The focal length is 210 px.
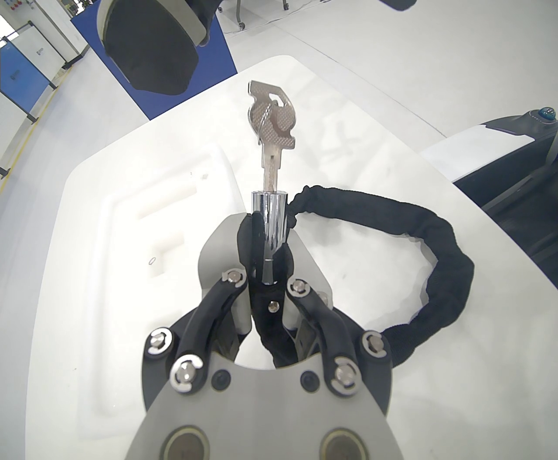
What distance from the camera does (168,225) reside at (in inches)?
10.49

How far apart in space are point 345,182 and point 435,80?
4.908 feet

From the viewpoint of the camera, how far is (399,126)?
41.59 inches

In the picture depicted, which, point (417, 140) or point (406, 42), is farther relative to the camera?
point (406, 42)

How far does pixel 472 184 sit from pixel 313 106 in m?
0.46

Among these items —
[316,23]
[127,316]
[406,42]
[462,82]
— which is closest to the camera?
[127,316]

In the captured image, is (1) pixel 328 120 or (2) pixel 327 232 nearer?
(2) pixel 327 232

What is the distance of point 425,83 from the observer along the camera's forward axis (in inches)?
44.91

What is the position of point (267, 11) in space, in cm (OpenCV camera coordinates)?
(0.1, -276.9, 242.6)

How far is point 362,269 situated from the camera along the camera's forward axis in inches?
7.94

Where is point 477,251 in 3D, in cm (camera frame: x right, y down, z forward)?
(19.1, 1.6, 17.9)

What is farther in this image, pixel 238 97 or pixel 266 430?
pixel 238 97

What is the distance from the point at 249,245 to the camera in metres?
0.10

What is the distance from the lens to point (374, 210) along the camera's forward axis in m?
0.21

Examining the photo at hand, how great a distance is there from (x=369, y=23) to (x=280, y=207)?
2.48 m

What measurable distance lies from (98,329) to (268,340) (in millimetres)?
223

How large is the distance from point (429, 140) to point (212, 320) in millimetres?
1301

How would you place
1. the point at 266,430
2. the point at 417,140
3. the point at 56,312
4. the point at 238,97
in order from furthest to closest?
the point at 417,140 > the point at 238,97 > the point at 56,312 > the point at 266,430

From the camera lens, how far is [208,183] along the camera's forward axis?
0.28 metres

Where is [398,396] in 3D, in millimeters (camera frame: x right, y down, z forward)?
(101, 124, 150)

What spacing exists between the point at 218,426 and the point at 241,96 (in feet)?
1.61

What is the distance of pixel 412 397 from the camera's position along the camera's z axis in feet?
0.48

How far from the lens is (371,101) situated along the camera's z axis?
47.27 inches
